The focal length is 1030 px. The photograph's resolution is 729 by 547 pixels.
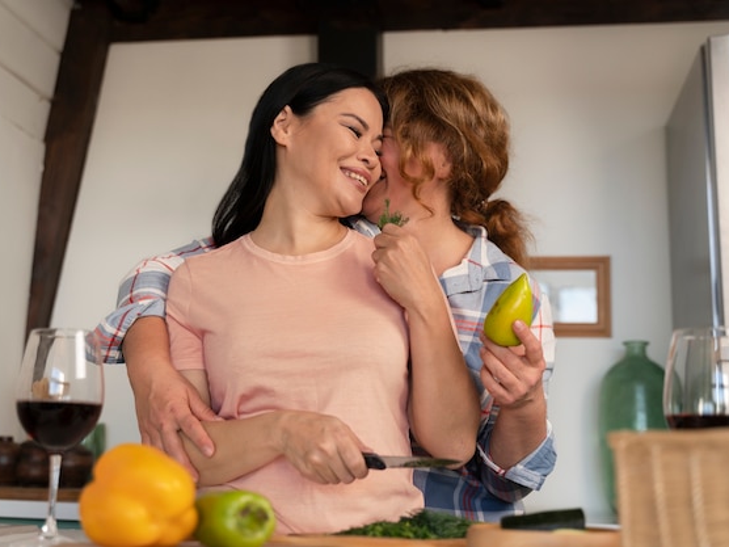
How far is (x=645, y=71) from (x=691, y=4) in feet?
1.15

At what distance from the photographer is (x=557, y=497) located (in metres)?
4.14

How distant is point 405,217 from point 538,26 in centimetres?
264

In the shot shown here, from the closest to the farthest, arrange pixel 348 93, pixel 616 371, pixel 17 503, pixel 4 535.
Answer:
1. pixel 4 535
2. pixel 348 93
3. pixel 17 503
4. pixel 616 371

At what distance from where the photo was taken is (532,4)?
4.47m

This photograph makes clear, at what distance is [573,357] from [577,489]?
534 mm

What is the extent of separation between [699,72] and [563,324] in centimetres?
123

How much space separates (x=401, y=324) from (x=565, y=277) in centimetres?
280

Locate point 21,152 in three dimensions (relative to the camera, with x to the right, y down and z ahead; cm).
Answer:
(-144, -51, 430)

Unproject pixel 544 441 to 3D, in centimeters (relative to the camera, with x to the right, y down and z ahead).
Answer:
(32, 30, 184)

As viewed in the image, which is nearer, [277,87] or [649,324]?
[277,87]

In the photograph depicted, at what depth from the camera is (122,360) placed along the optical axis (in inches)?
73.7

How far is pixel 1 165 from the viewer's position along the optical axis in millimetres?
4142

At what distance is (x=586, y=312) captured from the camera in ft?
14.0

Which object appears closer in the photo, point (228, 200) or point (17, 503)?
point (228, 200)

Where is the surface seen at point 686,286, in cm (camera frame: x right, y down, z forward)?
(119, 5, 383)

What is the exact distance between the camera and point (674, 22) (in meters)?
4.41

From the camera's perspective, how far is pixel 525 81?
4.43m

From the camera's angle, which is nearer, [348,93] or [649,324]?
[348,93]

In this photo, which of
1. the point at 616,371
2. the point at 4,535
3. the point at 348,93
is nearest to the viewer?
the point at 4,535

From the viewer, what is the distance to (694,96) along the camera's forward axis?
3.63 metres

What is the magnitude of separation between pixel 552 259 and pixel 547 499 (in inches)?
38.7

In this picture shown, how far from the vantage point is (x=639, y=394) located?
3970 mm
